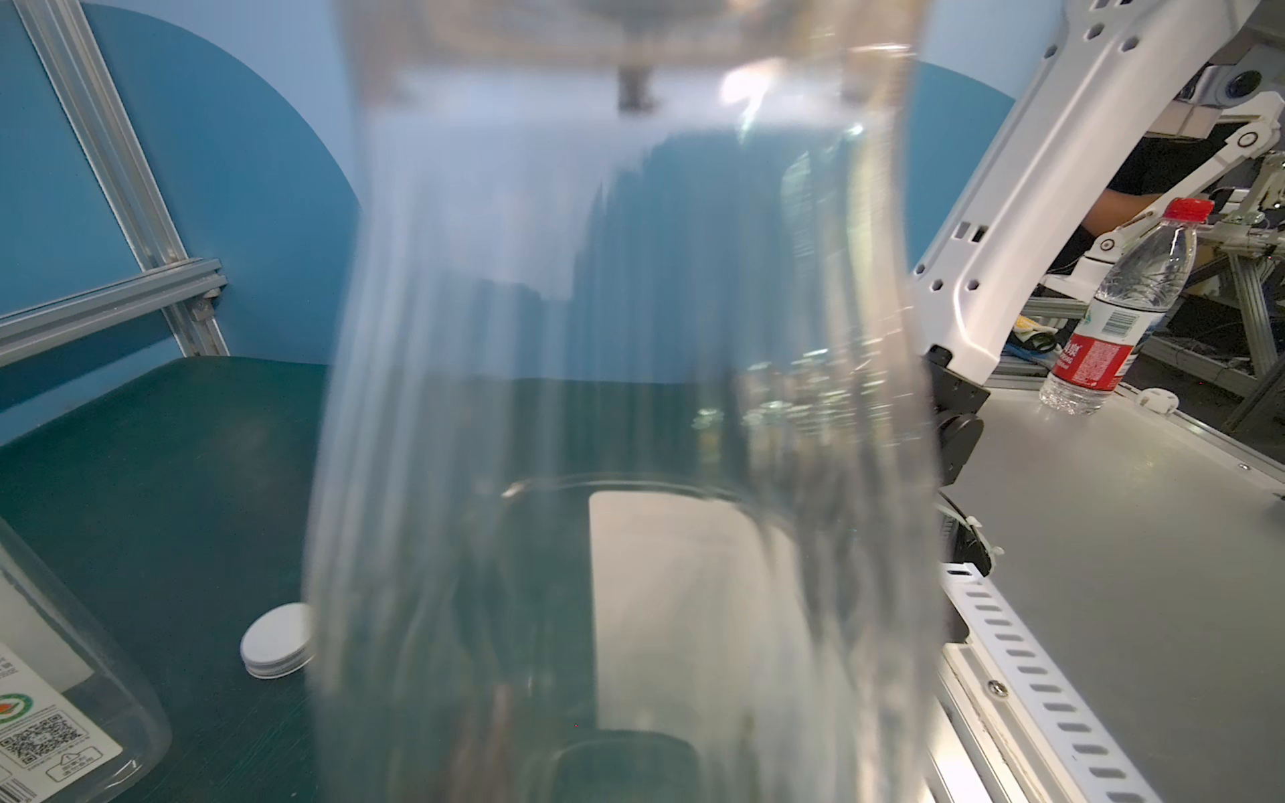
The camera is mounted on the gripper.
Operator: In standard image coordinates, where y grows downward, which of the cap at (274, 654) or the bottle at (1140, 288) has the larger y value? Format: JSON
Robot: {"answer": "the cap"}
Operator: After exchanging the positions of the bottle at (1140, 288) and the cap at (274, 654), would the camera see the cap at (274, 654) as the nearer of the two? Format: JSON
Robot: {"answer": "no"}
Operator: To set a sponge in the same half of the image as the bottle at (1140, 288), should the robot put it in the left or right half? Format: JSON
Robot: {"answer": "right"}
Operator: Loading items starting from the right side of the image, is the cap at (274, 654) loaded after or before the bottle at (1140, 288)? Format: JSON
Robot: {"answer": "after"}
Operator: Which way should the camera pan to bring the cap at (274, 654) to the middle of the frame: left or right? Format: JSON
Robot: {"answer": "left"}
